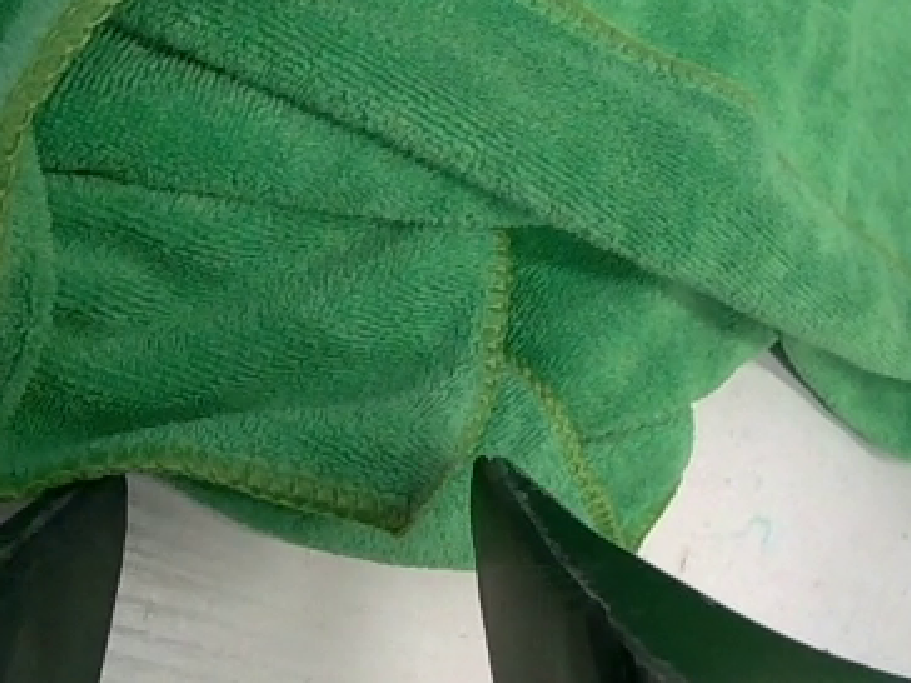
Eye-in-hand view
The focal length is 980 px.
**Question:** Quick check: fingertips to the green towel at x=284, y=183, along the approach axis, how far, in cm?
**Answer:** 3.1 cm.

